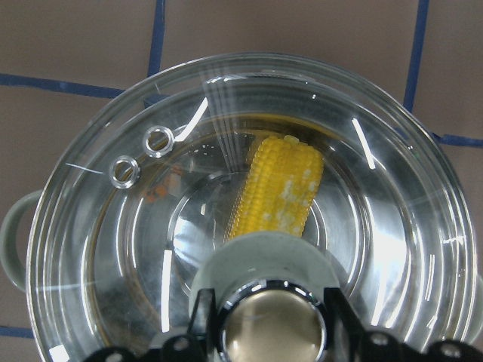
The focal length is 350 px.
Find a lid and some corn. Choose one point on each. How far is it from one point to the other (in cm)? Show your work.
Lid: pixel (134, 209), depth ~ 24.0 cm
Corn: pixel (282, 182), depth ~ 23.7 cm
Offset in the image plane ~ 10.2 cm
Depth offset = 24.0 - 23.7 = 0.3 cm
Distance = sqrt(offset in the image plane**2 + depth offset**2) = sqrt(10.2**2 + 0.3**2) = 10.2 cm
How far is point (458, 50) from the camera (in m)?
0.33
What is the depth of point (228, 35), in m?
0.32
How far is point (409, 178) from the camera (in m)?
0.21
